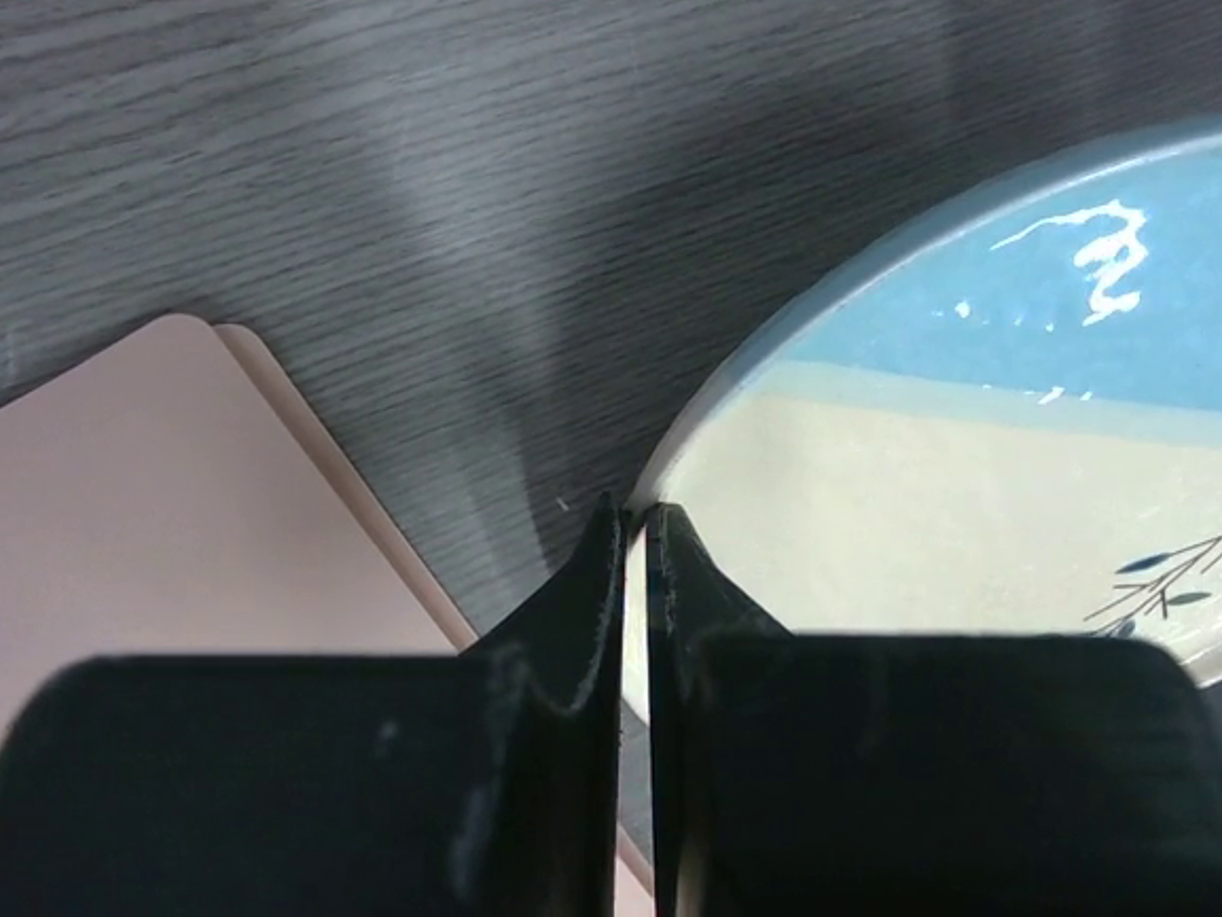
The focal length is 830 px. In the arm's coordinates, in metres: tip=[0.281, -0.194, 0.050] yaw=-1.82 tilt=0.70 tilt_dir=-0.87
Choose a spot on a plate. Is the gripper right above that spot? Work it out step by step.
Plate: pixel (1045, 414)
Where the gripper would land: (571, 448)
Error right in the image: about 0.088 m
Error up in the image: about 0.009 m
Image right, in the arm's axes = (cos(yaw), sin(yaw)) = (cos(-1.82), sin(-1.82)) = (-0.247, -0.969)
Image up, in the arm's axes = (-sin(yaw), cos(yaw)) = (0.969, -0.247)
Move = error right * image right + error up * image up = 0.088 * (-0.247, -0.969) + 0.009 * (0.969, -0.247) = (-0.013, -0.087) m
Target = tip + move = (0.281, -0.194) + (-0.013, -0.087) = (0.268, -0.281) m
Length of the move = sqrt((-0.013)^2 + (-0.087)^2) = 0.088 m
Lined up (within 0.02 m)? 0.088 >= 0.02, so no
